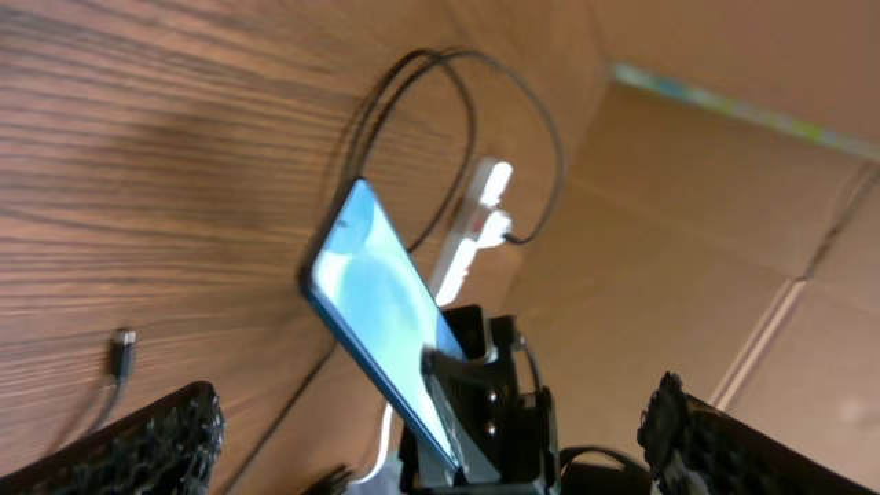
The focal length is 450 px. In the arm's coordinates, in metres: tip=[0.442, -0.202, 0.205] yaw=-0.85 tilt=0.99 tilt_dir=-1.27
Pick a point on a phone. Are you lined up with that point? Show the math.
Phone: pixel (374, 297)
Spot straight below the gripper: (18, 105)
Error right in the image ~ 0.049 m
Error up in the image ~ -0.070 m
Image right, in the arm's axes = (cos(yaw), sin(yaw)) = (cos(-0.85), sin(-0.85)) = (0.660, -0.751)
Image up, in the arm's axes = (-sin(yaw), cos(yaw)) = (0.751, 0.660)
Move = error right * image right + error up * image up = 0.049 * (0.660, -0.751) + (-0.070) * (0.751, 0.660) = (-0.020, -0.083) m
Target = tip + move = (0.442, -0.202) + (-0.020, -0.083) = (0.422, -0.285) m
Length of the move = sqrt((-0.020)**2 + (-0.083)**2) = 0.085 m
Lined up (within 0.02 m)? 0.085 >= 0.02, so no
